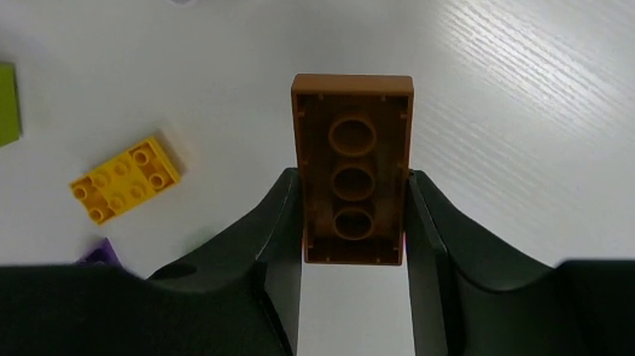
What's the camera depth reading for the orange lego located at (x=351, y=120)? Give it in millimetres. Answer in JSON.
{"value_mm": 130}

To pick up the orange lego located at (x=351, y=120), how wide is it across? Give it in millimetres. Answer in JSON.
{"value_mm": 32}

Would a ruler show the yellow lego located at (x=140, y=174) as wider than 50mm? Answer in JSON.
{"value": false}

Now find how far the purple lego located at (x=103, y=254) is from the yellow lego located at (x=140, y=174). Give it in millimetres. Answer in JSON.
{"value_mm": 73}

